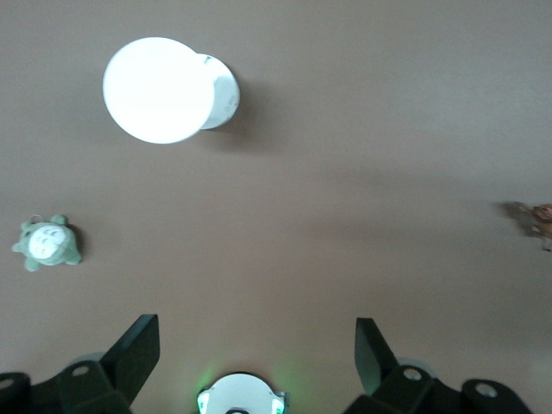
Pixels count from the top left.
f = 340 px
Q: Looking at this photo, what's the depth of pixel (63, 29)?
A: 55.2 cm
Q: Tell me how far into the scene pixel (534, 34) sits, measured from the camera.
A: 54.7 cm
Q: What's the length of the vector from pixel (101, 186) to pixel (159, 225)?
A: 12.7 cm
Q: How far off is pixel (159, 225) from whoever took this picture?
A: 64.2 cm
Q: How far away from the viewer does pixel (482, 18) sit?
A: 54.2 cm
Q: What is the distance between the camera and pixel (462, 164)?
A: 60.5 cm
